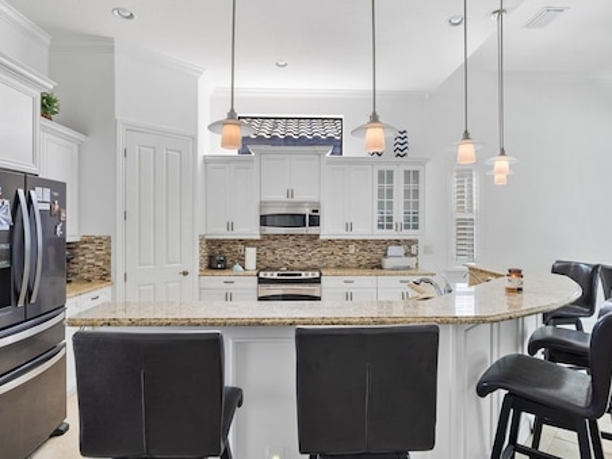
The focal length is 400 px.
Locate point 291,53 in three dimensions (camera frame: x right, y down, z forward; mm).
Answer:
(-138, -1726, 3911)

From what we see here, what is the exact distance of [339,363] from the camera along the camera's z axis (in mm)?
1274

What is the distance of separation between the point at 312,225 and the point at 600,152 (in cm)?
388

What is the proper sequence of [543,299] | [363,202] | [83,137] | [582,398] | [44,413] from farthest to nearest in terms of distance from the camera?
[363,202], [83,137], [44,413], [543,299], [582,398]

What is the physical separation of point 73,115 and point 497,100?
4.85 m

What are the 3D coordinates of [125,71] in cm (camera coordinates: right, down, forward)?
(-167, -147, 371)

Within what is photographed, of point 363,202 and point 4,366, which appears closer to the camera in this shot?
point 4,366

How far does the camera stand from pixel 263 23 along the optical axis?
3306mm

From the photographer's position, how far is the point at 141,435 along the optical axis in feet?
4.05

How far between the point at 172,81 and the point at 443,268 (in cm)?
384

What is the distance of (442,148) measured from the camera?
5123 mm

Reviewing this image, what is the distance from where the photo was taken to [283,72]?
4422 mm

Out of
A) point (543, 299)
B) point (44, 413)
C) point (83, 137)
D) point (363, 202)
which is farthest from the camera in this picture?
point (363, 202)

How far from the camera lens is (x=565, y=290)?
7.53ft

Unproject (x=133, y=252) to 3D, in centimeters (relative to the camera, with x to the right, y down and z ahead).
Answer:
(-162, 22, 377)

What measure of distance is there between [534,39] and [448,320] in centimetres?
384

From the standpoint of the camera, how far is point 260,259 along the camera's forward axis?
509cm

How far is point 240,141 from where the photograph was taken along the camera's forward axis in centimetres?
207

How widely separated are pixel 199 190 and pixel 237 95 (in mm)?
1363

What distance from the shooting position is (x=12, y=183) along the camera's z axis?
214 cm

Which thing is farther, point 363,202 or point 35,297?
point 363,202

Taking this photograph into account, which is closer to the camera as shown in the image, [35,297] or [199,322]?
[199,322]

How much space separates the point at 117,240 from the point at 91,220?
1.01ft
